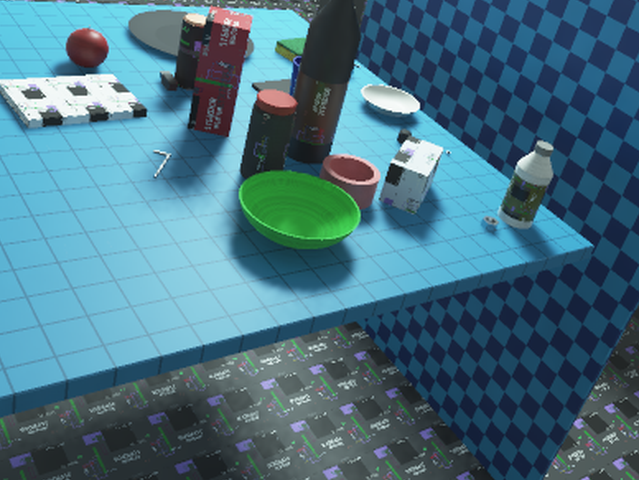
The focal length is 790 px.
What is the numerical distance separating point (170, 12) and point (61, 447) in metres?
1.00

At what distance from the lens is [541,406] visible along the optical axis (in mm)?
1873

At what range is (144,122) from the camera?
136.8 centimetres

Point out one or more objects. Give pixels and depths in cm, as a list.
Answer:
- bottle (527, 187): 132.3 cm
- book (69, 99): 134.2 cm

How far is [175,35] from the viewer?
1.71 meters

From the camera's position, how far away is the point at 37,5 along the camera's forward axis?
5.486 feet

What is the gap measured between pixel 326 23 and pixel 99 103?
410mm

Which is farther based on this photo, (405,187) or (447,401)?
(447,401)

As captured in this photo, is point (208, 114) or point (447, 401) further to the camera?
point (447, 401)

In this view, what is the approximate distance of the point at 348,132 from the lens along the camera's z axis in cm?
152.2

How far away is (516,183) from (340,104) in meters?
0.33

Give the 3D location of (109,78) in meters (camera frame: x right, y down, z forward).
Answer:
(-0.374, -0.290, 1.441)

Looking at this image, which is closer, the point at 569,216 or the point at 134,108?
the point at 134,108

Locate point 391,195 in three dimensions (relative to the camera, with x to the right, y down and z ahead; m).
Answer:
(0.120, -0.074, 1.320)

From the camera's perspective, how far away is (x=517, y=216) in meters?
1.35

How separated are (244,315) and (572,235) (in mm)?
669

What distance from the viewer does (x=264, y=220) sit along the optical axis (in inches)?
47.13

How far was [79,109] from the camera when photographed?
1.32 meters
